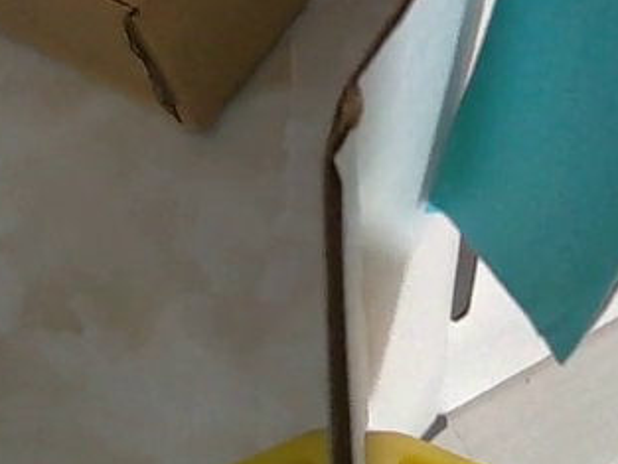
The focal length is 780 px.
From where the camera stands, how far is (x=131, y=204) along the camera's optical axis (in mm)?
234

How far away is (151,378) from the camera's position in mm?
211

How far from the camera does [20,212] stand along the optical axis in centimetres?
23.9

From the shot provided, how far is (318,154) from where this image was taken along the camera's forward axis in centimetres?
23.1

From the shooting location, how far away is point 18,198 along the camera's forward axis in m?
0.241

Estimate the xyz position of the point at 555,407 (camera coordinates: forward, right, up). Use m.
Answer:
(0.188, 0.060, -0.043)

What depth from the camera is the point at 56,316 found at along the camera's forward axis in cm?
22.3

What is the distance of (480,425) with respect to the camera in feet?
0.622

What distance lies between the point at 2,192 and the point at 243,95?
79 mm

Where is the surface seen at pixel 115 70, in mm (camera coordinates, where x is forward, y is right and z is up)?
(230, -57, 48)

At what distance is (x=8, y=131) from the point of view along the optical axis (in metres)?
0.252

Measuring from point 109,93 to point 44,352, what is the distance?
0.278 ft

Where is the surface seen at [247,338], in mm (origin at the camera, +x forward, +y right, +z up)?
(211, -16, -28)

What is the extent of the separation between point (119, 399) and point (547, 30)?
161 mm

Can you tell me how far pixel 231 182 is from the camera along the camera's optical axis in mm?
232

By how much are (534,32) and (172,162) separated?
0.540 ft

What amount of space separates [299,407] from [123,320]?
56mm
